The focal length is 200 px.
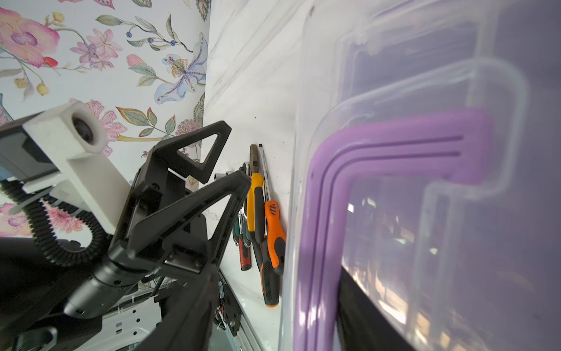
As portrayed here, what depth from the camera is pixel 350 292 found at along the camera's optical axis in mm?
75

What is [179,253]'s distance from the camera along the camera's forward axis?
0.138 meters

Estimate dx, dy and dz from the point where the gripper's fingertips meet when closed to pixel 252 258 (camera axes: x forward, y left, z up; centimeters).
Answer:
(29.6, 3.9, -12.1)

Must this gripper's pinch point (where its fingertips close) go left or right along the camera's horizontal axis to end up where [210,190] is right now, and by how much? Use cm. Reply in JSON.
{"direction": "left", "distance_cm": 4.1}

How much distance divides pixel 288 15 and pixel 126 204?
312 mm

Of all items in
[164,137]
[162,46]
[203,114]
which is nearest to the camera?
[162,46]

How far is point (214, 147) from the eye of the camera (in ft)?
0.737

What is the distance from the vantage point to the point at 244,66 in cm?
40.9

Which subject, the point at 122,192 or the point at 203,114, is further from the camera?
the point at 203,114

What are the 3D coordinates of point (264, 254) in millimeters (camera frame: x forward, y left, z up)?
(316, 13, -133)

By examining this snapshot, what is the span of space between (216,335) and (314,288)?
55.1 centimetres

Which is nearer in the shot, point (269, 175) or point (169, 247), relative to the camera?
point (169, 247)

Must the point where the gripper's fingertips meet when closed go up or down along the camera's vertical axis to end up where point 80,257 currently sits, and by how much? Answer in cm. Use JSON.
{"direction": "down", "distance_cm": 1.9}

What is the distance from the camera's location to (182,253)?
139 mm

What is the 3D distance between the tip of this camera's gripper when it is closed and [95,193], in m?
0.140

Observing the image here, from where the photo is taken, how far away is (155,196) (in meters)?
0.178

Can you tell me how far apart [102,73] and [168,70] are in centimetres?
15.9

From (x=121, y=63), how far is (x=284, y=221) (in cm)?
58.3

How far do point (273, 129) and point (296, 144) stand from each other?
6.3cm

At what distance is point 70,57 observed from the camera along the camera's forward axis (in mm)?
470

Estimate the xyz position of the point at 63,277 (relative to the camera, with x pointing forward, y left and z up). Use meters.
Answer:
(0.150, 0.161, -0.081)

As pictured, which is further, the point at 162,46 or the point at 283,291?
the point at 162,46

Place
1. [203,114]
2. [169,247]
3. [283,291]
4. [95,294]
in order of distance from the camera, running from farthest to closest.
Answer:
[203,114]
[283,291]
[95,294]
[169,247]

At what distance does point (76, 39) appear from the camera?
46.7cm

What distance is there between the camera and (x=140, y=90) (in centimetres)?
56.5

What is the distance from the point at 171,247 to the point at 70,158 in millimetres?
85

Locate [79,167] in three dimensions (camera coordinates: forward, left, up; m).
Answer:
(0.134, 0.132, -0.001)
